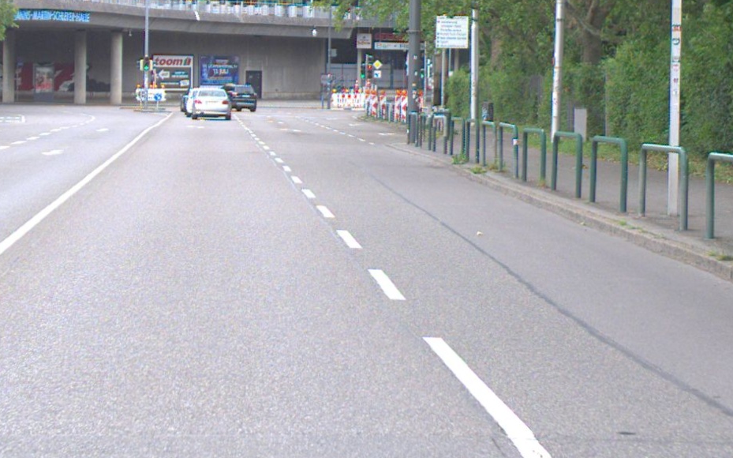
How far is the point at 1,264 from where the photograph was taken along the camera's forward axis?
22484 millimetres

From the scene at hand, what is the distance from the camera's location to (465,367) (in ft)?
49.7

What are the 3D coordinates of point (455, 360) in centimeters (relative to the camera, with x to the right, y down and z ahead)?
(51, 74, 1546)

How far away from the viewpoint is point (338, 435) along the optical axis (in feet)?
39.1

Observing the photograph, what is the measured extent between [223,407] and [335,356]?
272cm

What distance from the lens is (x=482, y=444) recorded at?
38.4 ft

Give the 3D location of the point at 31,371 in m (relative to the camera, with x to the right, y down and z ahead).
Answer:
(-1.78, 0.75, 14.36)

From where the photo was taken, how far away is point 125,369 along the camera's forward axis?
14521 millimetres

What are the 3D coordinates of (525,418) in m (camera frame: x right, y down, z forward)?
(0.75, 0.88, 12.73)

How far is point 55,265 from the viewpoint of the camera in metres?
22.5

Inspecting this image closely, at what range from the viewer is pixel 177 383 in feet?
46.3

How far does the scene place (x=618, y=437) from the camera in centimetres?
1206

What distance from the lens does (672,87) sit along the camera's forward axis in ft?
192
